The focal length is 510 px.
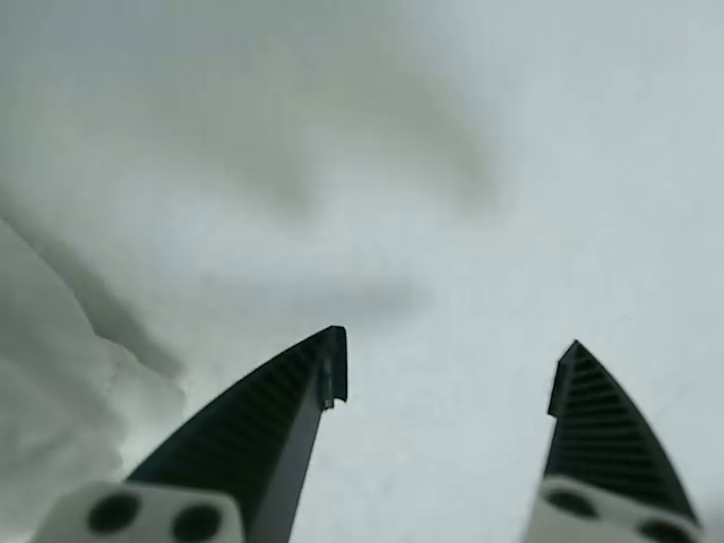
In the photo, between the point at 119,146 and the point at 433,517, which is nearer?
the point at 119,146

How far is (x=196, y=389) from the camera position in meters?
0.167

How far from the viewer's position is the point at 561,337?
6.50 inches

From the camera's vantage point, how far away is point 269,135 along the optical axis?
140 mm

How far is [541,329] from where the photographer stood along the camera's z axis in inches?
6.45

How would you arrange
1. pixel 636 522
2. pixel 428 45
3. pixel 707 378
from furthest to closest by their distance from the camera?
pixel 707 378
pixel 428 45
pixel 636 522

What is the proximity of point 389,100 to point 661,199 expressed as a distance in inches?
3.34

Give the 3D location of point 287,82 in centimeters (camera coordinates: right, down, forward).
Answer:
(-1.8, -4.8, 13.5)

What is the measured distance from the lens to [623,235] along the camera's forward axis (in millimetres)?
154

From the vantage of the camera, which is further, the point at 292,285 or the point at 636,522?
the point at 292,285

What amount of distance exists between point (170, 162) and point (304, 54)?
0.047 metres

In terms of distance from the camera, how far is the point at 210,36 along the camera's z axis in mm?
131

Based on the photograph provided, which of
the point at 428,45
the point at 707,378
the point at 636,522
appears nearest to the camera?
the point at 636,522

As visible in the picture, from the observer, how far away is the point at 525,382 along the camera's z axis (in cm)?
17.1

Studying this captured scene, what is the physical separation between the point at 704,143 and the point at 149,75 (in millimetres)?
153

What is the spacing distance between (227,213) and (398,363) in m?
0.072

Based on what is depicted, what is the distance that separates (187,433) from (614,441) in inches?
2.92

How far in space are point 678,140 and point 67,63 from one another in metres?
0.166

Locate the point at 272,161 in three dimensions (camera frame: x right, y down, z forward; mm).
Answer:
(-23, -29, 142)

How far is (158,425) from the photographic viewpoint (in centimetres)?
16.6

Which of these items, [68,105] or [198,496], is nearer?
[198,496]

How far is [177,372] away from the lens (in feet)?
0.541

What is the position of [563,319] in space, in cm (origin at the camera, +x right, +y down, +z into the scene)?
(6.6, 1.8, 16.3)
